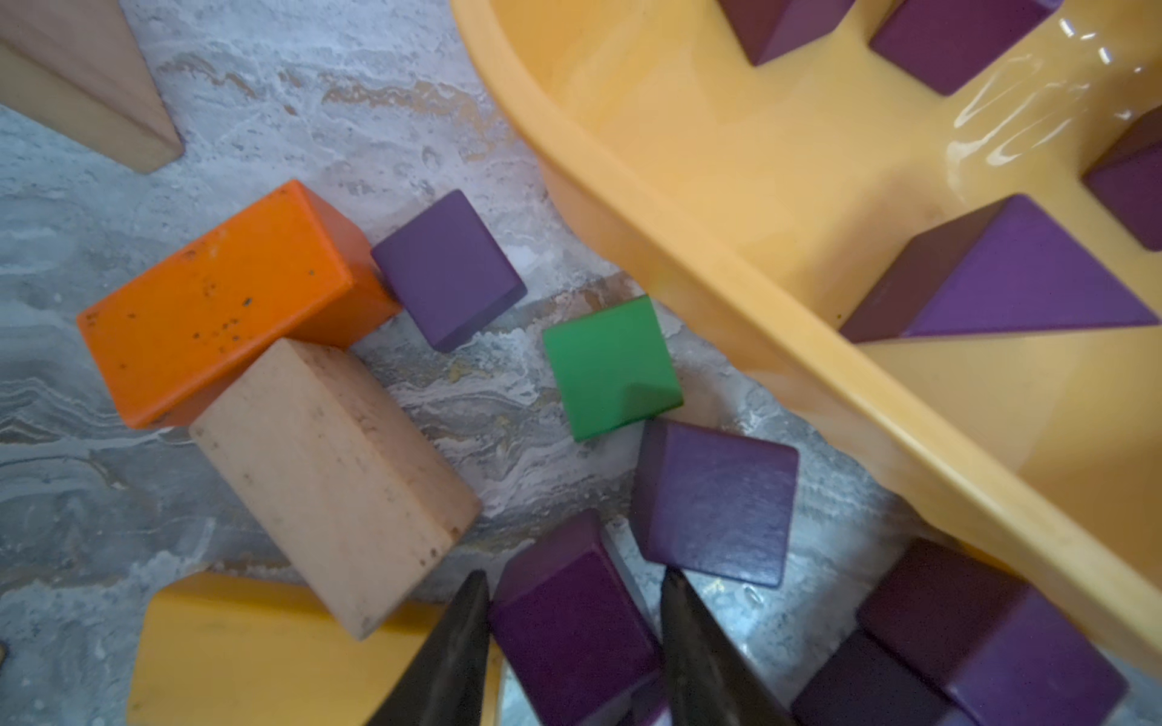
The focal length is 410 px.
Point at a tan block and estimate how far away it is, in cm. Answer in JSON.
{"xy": [365, 507], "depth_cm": 8.9}
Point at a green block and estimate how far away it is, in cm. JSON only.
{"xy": [610, 364], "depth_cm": 10.6}
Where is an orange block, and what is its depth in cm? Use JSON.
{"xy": [280, 276], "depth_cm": 9.4}
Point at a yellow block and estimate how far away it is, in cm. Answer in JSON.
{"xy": [248, 656], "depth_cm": 10.1}
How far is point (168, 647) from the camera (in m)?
0.101
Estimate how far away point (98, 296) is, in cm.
12.3
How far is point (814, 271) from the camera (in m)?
0.120
